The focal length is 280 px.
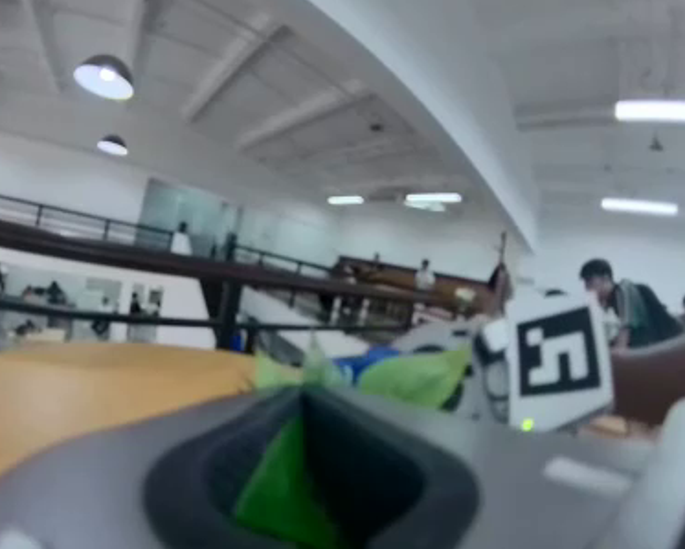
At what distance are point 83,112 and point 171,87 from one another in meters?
1.91

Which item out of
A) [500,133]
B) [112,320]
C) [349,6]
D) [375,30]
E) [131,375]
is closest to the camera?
[131,375]

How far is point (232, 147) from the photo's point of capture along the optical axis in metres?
5.47

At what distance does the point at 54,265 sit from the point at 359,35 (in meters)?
5.69

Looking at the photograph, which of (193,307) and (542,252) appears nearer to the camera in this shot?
(193,307)

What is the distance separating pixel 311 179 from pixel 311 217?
3.243 ft

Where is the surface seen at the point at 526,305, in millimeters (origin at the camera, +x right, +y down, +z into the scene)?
(125, 23, 177)

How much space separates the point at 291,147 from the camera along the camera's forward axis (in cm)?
519.5

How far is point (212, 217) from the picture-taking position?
18.131 ft

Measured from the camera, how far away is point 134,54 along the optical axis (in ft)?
7.98

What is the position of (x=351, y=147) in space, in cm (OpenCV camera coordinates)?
(21.4, -231.4, 478.0)

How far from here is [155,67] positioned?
2969 millimetres

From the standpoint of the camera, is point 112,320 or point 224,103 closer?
point 112,320

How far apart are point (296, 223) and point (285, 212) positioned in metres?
0.38

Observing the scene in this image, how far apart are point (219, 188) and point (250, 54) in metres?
3.26

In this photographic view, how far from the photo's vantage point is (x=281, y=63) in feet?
9.76

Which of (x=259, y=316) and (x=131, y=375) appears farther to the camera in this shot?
(x=259, y=316)

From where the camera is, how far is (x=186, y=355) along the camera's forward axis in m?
0.64

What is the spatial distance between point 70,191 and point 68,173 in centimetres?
35.7

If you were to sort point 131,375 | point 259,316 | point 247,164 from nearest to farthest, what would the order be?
1. point 131,375
2. point 259,316
3. point 247,164

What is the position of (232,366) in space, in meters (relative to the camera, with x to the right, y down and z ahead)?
(-0.280, 0.245, 0.669)

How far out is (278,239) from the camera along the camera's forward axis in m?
6.27

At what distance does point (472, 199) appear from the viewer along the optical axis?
5198 mm
